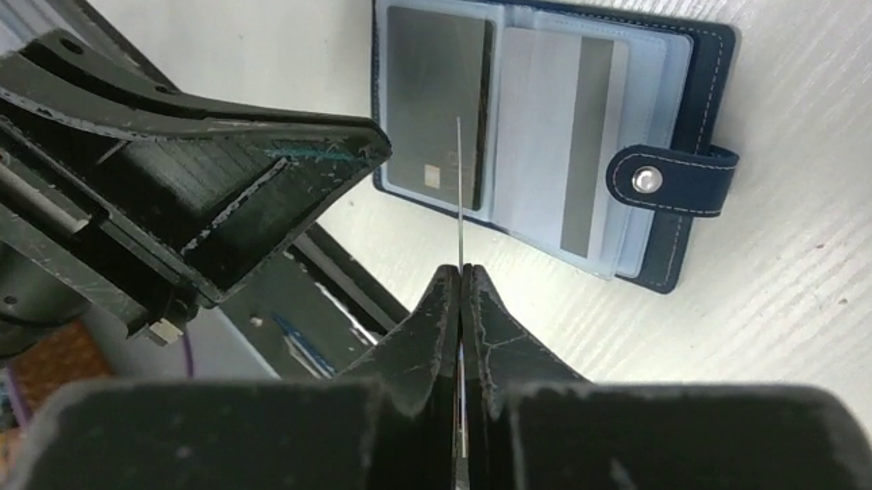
Operator: The card holder at <578, 87> would fall on which page of a book spread, right or left, if the image is printed mirrored?
Robot: Left.
Operator: If you read the photo like a line of Hebrew text, does the card holder at <578, 87> come before or after the middle?
Robot: Before.
